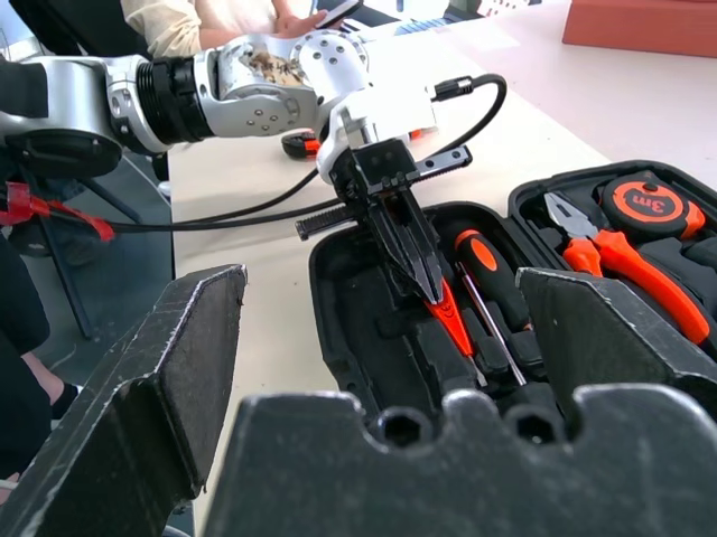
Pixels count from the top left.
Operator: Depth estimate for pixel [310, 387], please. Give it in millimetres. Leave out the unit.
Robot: 259
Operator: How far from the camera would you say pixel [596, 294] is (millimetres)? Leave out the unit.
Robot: 73
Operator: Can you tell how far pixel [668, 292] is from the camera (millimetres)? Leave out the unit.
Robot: 251
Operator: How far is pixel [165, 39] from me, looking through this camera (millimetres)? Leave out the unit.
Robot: 782
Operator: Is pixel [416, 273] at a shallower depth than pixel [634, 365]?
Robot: No.
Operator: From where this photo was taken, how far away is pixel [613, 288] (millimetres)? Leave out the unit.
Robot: 74
